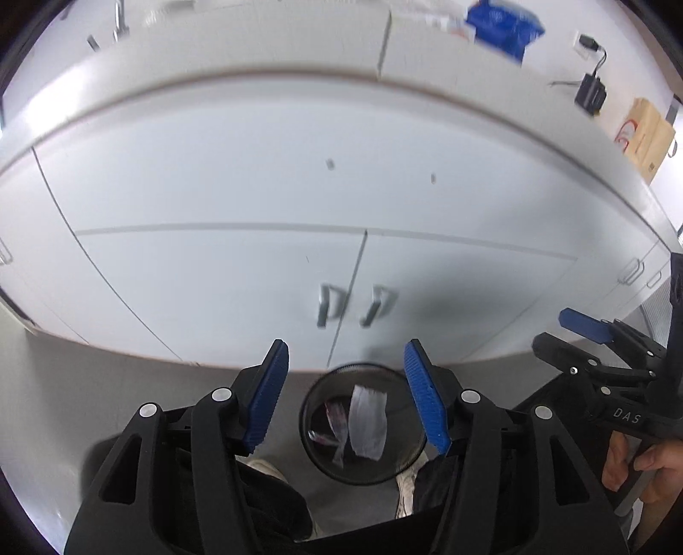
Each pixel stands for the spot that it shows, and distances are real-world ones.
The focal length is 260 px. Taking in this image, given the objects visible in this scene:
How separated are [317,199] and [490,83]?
16.2 centimetres

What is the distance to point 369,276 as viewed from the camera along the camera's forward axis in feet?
0.996

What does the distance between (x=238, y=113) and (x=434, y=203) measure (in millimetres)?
175

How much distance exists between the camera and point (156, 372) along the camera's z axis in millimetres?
563

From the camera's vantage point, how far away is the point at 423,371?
9.5 centimetres

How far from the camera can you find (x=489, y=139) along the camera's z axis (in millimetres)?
159

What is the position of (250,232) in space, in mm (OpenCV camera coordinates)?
(-86, -47, 231)

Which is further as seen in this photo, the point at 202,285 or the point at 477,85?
the point at 202,285

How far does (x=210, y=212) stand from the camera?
0.673ft

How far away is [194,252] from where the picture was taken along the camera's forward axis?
9.59 inches

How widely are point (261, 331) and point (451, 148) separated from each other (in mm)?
367

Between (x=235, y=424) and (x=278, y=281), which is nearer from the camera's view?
(x=235, y=424)

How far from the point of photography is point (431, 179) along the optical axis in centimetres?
19.5

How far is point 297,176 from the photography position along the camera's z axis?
0.616 ft

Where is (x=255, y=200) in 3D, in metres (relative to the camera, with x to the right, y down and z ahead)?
(-0.073, -0.067, 0.202)

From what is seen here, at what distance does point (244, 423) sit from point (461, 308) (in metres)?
0.395

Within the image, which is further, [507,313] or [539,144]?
[507,313]
